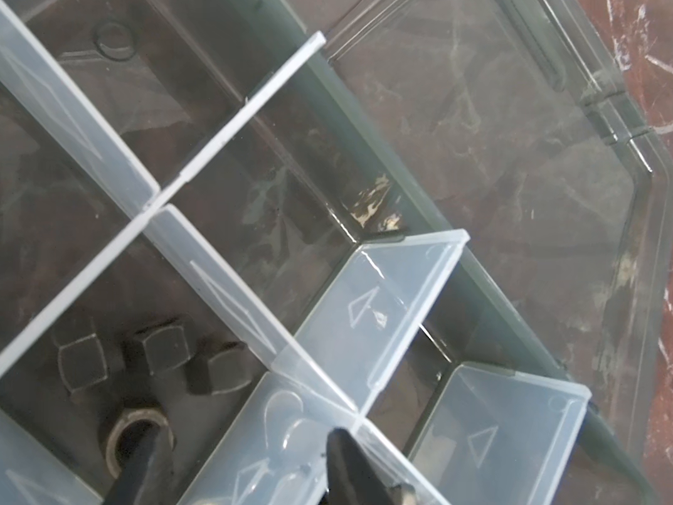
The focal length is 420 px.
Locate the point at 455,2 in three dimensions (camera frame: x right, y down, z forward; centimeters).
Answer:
(6.2, -12.7, 23.5)

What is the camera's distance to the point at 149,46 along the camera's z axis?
13.8 cm

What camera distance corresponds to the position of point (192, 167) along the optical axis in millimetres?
92

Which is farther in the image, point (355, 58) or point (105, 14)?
point (355, 58)

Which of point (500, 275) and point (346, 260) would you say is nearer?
point (346, 260)

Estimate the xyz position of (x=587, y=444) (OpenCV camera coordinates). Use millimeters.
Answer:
(100, 72, 205)

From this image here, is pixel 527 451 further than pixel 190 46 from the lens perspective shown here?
Yes

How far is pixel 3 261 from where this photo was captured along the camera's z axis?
112 mm

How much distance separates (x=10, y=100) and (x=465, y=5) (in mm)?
228

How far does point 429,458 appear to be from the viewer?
0.189m

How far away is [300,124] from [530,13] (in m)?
0.193

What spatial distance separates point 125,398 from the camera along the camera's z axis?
13.2 cm

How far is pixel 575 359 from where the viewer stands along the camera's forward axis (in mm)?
271

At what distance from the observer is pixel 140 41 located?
5.35 inches

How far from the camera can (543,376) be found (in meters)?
0.181

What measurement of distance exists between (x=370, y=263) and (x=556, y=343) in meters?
0.146

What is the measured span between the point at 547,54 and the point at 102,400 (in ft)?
0.961

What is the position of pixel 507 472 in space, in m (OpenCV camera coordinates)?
(0.056, 0.069, 0.166)

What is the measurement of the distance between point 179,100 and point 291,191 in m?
0.055

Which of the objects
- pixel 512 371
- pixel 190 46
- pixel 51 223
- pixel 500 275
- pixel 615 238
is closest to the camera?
pixel 51 223

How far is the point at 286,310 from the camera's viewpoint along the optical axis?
0.168 m

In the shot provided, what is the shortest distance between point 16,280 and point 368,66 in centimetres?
16.6

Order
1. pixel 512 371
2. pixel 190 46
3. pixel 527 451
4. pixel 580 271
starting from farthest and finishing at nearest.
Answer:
pixel 580 271, pixel 512 371, pixel 527 451, pixel 190 46
